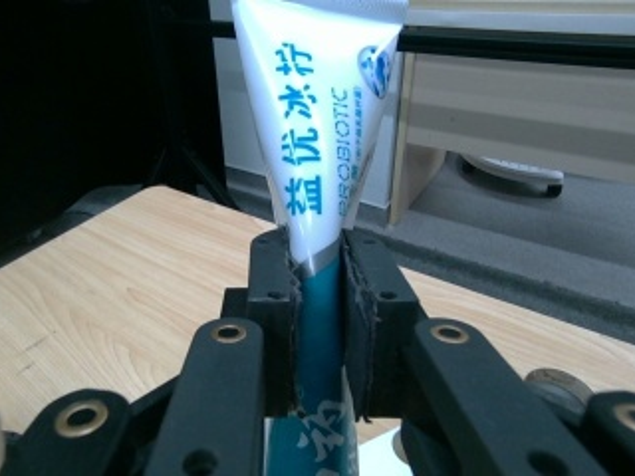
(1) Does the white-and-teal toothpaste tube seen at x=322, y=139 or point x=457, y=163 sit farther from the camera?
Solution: point x=457, y=163
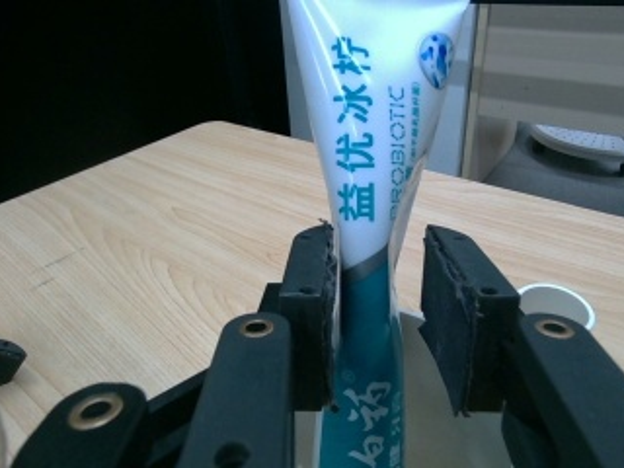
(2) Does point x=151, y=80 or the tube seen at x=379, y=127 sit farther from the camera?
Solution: point x=151, y=80
